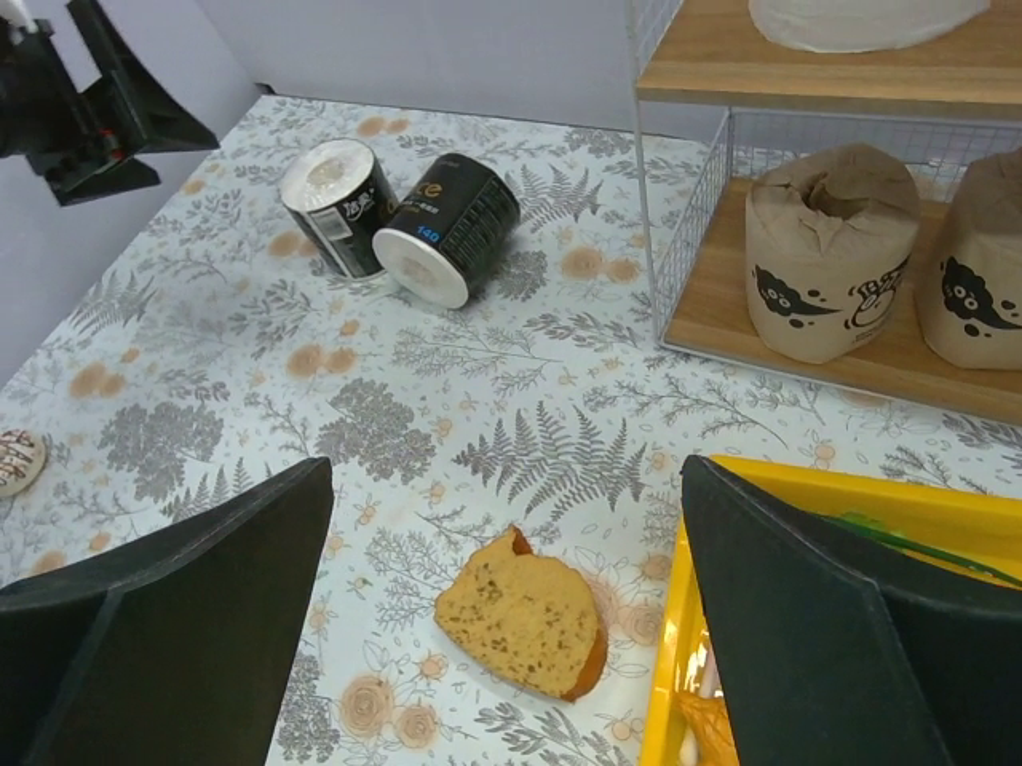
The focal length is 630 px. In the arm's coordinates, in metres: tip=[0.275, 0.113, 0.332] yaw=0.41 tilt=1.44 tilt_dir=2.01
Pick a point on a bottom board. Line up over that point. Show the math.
Bottom board: at (896, 366)
Going straight down, the gripper lands at: (636, 671)
Gap right in the picture ~ 0.209 m
Gap up in the picture ~ 0.194 m
Picture right, in the arm's axes = (cos(yaw), sin(yaw)) = (cos(0.41), sin(0.41)) = (0.917, 0.399)
Picture up, in the arm's axes = (-sin(yaw), cos(yaw)) = (-0.399, 0.917)
Move = gap right * picture right + gap up * picture up = 0.209 * (0.917, 0.399) + 0.194 * (-0.399, 0.917) = (0.114, 0.261) m
New position = tip + move = (0.275, 0.113) + (0.114, 0.261) = (0.389, 0.374) m
Distance to move = sqrt(0.114**2 + 0.261**2) = 0.285 m
Lined up before the move (within 0.02 m)? 0.285 >= 0.02, so no
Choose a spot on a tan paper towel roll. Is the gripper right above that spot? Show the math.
Tan paper towel roll: at (832, 219)
Going straight down, the gripper lands at: (636, 671)
Gap right in the picture ~ 0.159 m
Gap up in the picture ~ 0.235 m
Picture right, in the arm's axes = (cos(yaw), sin(yaw)) = (cos(0.41), sin(0.41)) = (0.917, 0.399)
Picture up, in the arm's axes = (-sin(yaw), cos(yaw)) = (-0.399, 0.917)
Move = gap right * picture right + gap up * picture up = 0.159 * (0.917, 0.399) + 0.235 * (-0.399, 0.917) = (0.052, 0.279) m
New position = tip + move = (0.275, 0.113) + (0.052, 0.279) = (0.327, 0.392) m
Distance to move = sqrt(0.052**2 + 0.279**2) = 0.284 m
Lined up (within 0.02 m)? 0.284 >= 0.02, so no
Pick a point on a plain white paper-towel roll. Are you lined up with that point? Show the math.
Plain white paper-towel roll: at (804, 24)
Going straight down, the gripper lands at: (636, 671)
Gap right in the picture ~ 0.126 m
Gap up in the picture ~ 0.233 m
Picture right, in the arm's axes = (cos(yaw), sin(yaw)) = (cos(0.41), sin(0.41)) = (0.917, 0.399)
Picture up, in the arm's axes = (-sin(yaw), cos(yaw)) = (-0.399, 0.917)
Move = gap right * picture right + gap up * picture up = 0.126 * (0.917, 0.399) + 0.233 * (-0.399, 0.917) = (0.023, 0.264) m
New position = tip + move = (0.275, 0.113) + (0.023, 0.264) = (0.298, 0.377) m
Distance to move = sqrt(0.023**2 + 0.264**2) = 0.265 m
Lined up (within 0.02 m)? 0.265 >= 0.02, so no
